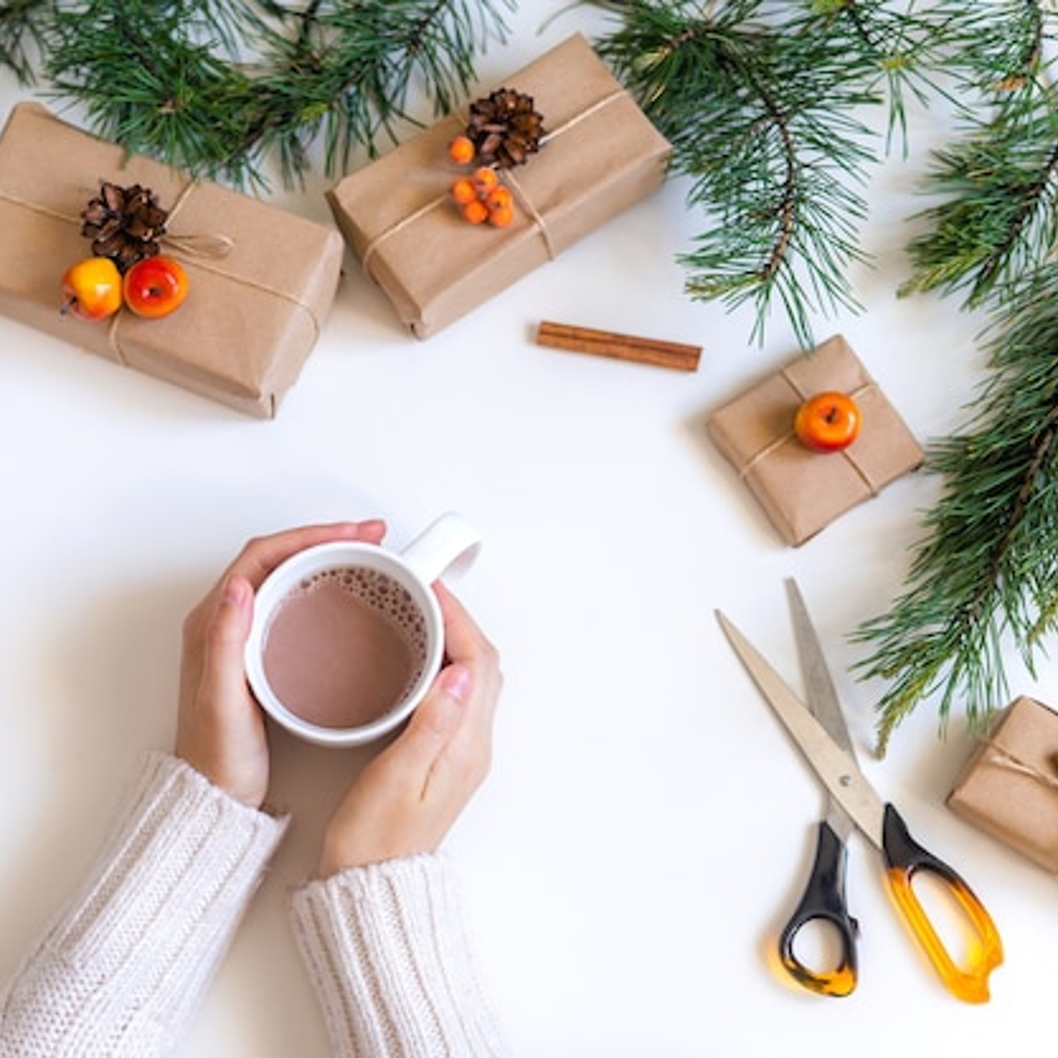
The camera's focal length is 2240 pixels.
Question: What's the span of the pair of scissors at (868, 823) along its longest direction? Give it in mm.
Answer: 192 mm

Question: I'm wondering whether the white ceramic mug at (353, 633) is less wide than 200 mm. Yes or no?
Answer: yes

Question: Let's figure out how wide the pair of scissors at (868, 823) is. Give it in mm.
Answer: 68 mm

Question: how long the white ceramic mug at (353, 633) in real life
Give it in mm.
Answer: 114 mm

